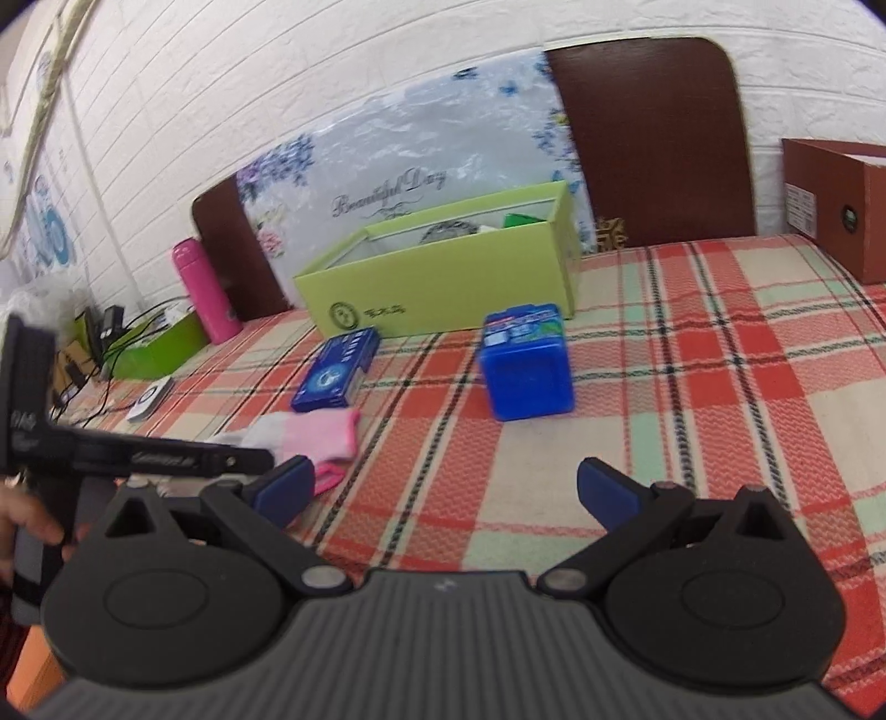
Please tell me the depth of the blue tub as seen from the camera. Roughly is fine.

0.24 m.

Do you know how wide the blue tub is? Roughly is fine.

About 0.05 m across.

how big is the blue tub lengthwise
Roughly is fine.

Probably 0.08 m.

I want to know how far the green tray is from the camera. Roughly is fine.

The depth is 0.59 m.

